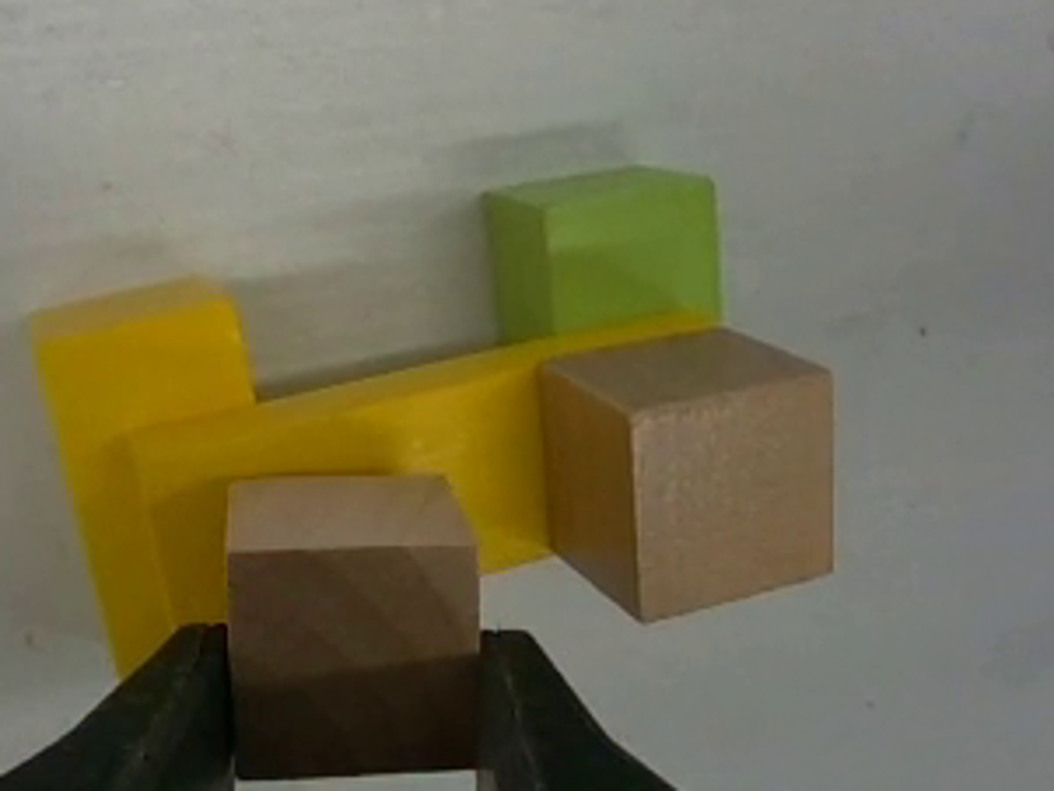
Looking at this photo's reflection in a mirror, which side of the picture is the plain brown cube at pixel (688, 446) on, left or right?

left

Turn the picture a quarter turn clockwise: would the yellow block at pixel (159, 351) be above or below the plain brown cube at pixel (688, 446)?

above

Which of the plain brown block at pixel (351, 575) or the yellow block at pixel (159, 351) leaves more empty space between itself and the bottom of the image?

the yellow block

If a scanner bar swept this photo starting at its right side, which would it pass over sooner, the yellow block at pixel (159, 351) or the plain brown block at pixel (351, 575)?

the plain brown block

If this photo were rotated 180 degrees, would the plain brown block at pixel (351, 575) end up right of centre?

yes

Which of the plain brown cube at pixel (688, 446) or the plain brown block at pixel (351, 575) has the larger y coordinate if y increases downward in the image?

the plain brown block

